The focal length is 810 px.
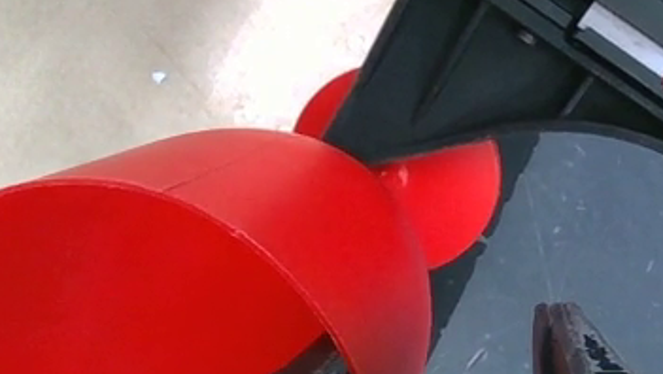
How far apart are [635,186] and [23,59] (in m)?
0.393

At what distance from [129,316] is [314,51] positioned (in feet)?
0.944

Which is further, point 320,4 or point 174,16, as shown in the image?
point 320,4

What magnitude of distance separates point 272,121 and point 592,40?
24.1 cm

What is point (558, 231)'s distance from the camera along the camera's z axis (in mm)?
523

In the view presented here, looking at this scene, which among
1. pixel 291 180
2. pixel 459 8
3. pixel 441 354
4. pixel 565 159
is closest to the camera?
pixel 291 180

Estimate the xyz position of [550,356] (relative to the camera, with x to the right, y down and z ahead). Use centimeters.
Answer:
(3.3, 2.6, 12.1)

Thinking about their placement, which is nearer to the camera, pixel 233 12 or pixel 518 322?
pixel 233 12

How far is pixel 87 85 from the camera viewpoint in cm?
39.5

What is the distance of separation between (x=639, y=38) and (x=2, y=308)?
16.5 cm

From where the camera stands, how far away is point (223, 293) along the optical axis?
0.593 ft

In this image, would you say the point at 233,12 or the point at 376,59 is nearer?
the point at 376,59

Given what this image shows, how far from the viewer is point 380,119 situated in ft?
0.870

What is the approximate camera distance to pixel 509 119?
0.249 meters

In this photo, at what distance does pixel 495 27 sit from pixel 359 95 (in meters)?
0.050

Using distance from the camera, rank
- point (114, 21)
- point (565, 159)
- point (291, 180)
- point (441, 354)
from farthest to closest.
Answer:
point (565, 159)
point (441, 354)
point (114, 21)
point (291, 180)

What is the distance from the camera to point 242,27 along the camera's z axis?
0.428 metres

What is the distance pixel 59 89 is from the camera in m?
0.390

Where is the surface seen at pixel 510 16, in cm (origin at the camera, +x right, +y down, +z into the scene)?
(5.3, -5.0, 23.4)

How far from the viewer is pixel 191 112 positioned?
41.7 cm

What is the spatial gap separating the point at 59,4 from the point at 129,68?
39mm

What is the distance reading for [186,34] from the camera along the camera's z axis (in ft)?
1.361

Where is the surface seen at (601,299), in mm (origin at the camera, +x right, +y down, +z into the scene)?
(188, 79, 546)
